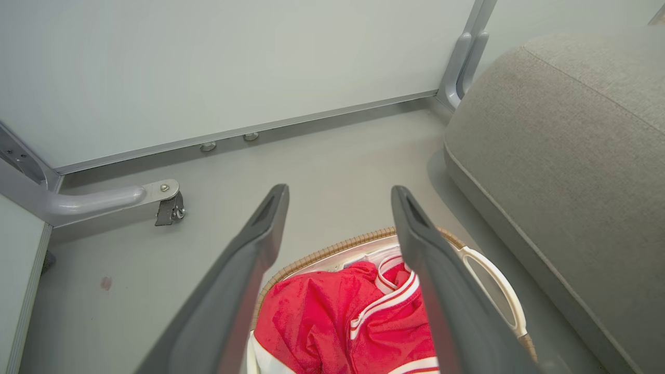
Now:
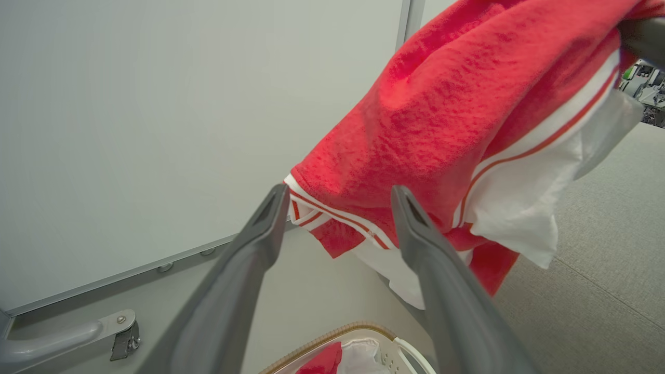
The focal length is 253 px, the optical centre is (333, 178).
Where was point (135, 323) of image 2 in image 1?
[179, 193]
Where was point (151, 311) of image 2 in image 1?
[195, 187]
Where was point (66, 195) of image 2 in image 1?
[94, 38]
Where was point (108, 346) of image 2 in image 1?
[153, 212]
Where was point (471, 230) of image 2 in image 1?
out of view
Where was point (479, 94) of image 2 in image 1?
out of view
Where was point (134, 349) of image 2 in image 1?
[178, 218]
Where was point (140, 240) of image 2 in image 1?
[180, 109]
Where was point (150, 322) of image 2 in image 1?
[194, 196]
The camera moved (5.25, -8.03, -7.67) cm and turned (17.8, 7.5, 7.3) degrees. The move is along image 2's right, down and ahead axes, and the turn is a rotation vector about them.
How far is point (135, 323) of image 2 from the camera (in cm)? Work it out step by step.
Same point in image 1: (179, 193)
Lens distortion: too large to triangulate
Estimated depth: about 48.3 cm
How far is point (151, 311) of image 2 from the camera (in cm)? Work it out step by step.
Same point in image 1: (195, 187)
Lens distortion: too large to triangulate
Estimated depth: about 55.5 cm
